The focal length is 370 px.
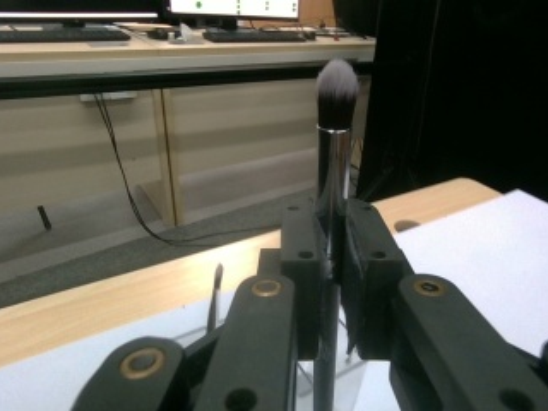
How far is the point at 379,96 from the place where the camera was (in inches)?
55.23

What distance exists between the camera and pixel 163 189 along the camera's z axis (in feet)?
5.114

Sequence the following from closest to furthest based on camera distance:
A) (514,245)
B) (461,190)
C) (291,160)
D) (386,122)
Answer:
1. (514,245)
2. (461,190)
3. (386,122)
4. (291,160)

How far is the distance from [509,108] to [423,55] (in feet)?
1.306

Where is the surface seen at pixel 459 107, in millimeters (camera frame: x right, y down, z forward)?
(670, -355, 1303)

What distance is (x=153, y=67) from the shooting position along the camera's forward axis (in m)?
1.238

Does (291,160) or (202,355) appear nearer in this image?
(202,355)

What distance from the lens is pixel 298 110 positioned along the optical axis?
175.2 cm

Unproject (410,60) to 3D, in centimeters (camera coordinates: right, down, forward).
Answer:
(50.7, -53.8, 135.4)

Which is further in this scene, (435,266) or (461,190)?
(461,190)

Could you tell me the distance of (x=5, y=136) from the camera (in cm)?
117.4

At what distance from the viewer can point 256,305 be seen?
6.6 cm

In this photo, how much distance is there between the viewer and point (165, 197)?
1.584 metres

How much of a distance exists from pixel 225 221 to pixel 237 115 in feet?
1.608

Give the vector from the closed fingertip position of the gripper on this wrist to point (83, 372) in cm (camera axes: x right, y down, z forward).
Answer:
(-17.3, 13.1, 20.0)

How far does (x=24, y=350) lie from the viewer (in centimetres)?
35.7

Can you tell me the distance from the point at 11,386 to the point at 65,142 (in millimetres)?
1137

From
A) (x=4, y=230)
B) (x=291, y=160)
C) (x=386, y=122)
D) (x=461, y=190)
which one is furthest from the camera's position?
(x=291, y=160)

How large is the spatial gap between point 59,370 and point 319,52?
5.119 ft

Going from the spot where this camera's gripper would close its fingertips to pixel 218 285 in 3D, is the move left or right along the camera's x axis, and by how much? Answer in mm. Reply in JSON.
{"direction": "left", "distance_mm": 79}

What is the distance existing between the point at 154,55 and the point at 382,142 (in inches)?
36.46

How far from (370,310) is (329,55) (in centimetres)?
169.5

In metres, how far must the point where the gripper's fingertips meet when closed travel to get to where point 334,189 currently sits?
0.028

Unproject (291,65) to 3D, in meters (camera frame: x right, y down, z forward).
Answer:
(0.057, -0.436, 1.158)

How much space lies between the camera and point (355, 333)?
3.17 inches

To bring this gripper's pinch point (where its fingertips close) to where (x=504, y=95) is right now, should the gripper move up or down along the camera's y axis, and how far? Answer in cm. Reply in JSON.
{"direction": "up", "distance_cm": 35.5}

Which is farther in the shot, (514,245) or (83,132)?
(83,132)
